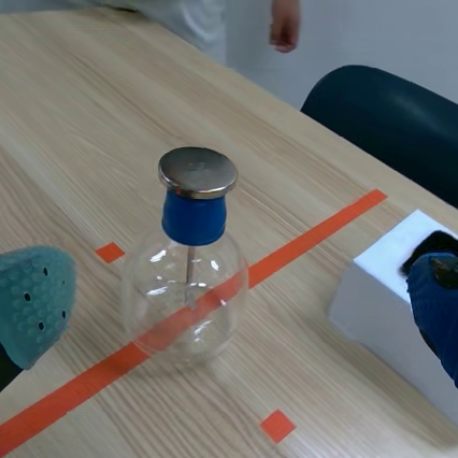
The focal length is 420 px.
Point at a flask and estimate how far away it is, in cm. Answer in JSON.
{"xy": [185, 268], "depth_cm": 27.1}
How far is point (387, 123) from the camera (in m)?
0.632
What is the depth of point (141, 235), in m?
0.410
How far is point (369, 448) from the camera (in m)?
0.311
